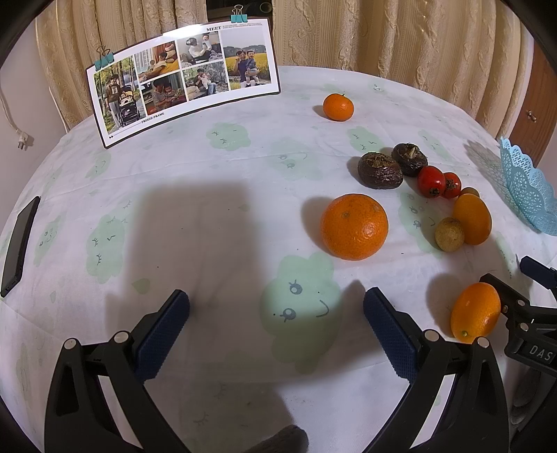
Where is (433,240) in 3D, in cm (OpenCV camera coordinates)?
(12.1, 0.8, 13.3)

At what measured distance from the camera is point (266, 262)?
0.410 ft

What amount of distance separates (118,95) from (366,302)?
0.371 metres

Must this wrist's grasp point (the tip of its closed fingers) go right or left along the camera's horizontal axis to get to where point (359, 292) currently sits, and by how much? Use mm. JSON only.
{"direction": "right", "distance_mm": 48}

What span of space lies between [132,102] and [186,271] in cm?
27.3

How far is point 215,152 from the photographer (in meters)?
0.195

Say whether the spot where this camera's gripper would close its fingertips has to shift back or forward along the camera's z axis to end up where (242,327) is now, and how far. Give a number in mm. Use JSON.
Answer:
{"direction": "back", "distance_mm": 27}

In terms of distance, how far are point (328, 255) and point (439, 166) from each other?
0.196 metres

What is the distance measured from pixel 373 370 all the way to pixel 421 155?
0.188 meters

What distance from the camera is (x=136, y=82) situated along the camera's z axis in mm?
200

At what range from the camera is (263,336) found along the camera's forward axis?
0.100 m

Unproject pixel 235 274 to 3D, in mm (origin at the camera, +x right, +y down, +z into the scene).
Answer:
(-24, 26, 121)

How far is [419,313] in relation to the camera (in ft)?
0.337

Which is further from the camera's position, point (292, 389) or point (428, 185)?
point (428, 185)

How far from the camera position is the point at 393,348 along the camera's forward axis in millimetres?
69

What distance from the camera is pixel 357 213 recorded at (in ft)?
0.351

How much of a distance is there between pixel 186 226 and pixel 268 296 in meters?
0.076

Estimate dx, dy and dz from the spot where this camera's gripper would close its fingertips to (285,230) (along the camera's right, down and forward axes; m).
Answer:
(0.006, -0.034, 0.008)

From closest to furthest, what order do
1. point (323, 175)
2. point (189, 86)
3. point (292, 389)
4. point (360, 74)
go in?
point (292, 389)
point (323, 175)
point (189, 86)
point (360, 74)

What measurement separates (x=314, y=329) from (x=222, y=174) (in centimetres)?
13.8

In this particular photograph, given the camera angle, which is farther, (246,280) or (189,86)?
(189,86)

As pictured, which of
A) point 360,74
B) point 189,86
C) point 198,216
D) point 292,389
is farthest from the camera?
point 360,74

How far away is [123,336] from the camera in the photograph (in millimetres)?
60

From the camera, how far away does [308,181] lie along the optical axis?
0.167 metres

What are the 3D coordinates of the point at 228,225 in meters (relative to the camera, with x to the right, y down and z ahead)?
(-0.032, -0.003, 0.142)

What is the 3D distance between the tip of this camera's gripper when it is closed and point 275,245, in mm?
25
